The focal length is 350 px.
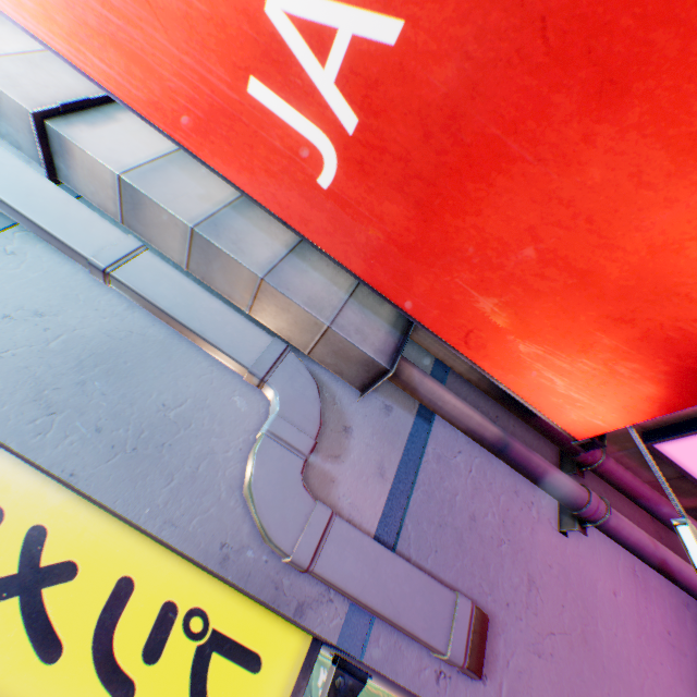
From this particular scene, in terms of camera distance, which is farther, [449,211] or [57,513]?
[57,513]

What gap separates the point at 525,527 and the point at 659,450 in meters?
1.39

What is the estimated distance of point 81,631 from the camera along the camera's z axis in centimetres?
167

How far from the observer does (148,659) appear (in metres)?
1.72

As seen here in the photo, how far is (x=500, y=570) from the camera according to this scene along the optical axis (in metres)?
2.42

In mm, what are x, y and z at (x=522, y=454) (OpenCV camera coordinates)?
(1269, 776, 2547)

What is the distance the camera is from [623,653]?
8.31 feet

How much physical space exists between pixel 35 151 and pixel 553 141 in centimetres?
292

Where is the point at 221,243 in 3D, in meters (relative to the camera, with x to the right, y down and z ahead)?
(-0.77, -0.64, 2.12)

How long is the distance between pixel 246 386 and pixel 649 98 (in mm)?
2259

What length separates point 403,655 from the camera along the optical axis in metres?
1.90

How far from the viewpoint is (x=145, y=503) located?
1720 mm

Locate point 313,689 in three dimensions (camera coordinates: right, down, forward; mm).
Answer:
(-599, 5779, 5898)

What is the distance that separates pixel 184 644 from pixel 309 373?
1571mm

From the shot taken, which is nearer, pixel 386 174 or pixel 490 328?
pixel 386 174

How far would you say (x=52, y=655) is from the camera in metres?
1.59

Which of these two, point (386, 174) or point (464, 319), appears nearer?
point (386, 174)

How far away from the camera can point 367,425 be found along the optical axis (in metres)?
2.51

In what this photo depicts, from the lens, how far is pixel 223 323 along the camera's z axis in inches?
86.3

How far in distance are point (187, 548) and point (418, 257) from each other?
1896mm

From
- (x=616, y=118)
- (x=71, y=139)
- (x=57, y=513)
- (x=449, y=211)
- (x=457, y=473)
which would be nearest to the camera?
(x=616, y=118)

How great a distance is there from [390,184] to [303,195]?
1.68 ft

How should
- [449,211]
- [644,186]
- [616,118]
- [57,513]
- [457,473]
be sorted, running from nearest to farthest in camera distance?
[616,118], [644,186], [449,211], [57,513], [457,473]
